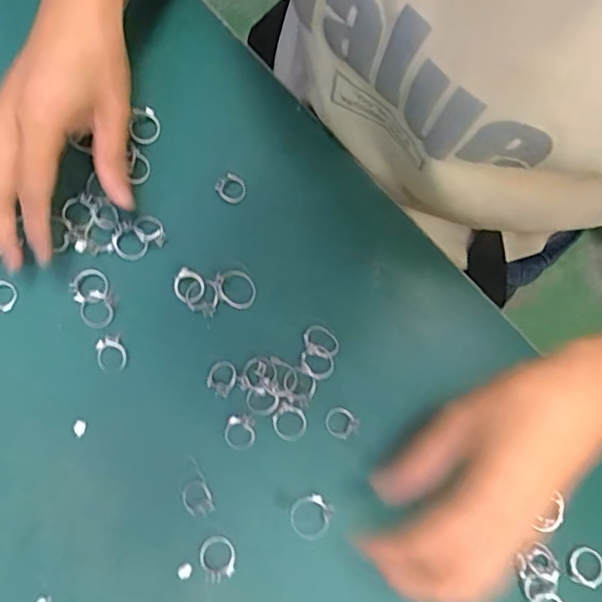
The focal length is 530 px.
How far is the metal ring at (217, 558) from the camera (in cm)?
31.1
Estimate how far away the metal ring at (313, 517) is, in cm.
31.5
